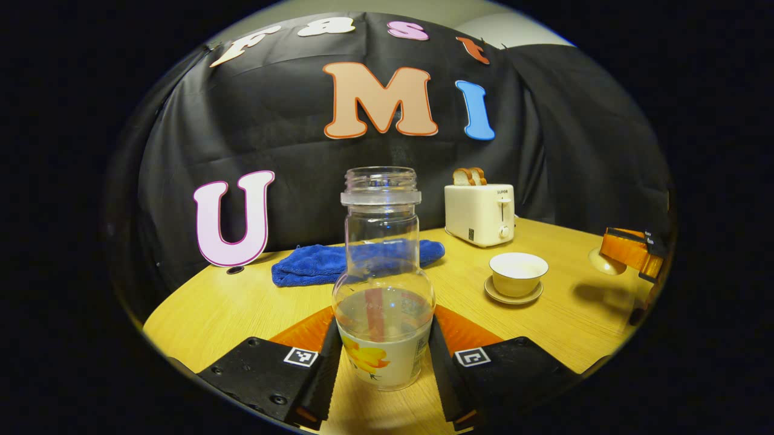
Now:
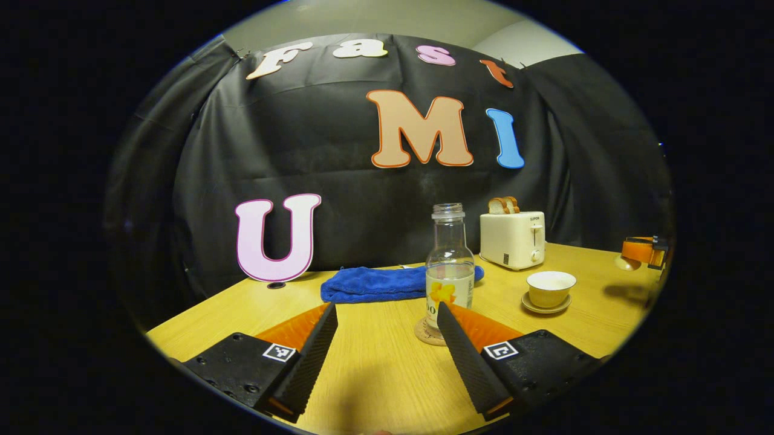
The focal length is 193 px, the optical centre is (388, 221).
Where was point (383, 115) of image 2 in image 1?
[339, 85]
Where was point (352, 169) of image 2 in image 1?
[305, 142]
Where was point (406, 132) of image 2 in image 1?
[363, 102]
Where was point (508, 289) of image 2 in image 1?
[471, 270]
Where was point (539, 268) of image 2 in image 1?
[507, 246]
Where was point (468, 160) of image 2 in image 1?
[432, 130]
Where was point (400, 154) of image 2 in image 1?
[356, 124]
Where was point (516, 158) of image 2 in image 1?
[485, 130]
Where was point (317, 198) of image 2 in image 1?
[270, 175]
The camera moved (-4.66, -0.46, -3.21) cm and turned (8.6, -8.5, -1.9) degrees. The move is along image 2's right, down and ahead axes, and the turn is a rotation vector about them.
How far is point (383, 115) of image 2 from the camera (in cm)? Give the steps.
Match in image 1: (339, 85)
Lens distortion: too large to triangulate
Depth ≈ 56.7 cm
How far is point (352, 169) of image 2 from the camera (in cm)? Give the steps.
Match in image 1: (305, 142)
Lens distortion: too large to triangulate
Depth ≈ 61.3 cm
